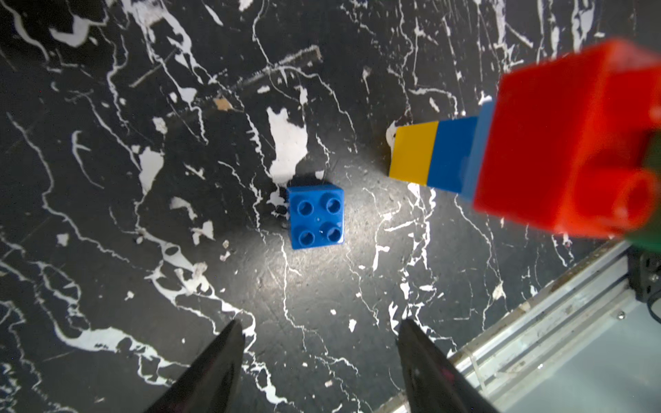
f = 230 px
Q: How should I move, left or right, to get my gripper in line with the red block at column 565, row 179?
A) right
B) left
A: A)
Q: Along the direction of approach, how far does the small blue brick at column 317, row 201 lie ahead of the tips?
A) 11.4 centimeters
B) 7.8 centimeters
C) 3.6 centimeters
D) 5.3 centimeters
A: D)
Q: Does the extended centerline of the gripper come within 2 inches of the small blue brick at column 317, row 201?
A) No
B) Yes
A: B)
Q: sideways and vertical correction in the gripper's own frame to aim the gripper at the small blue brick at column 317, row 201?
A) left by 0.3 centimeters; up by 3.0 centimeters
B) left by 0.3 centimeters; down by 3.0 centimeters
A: A)
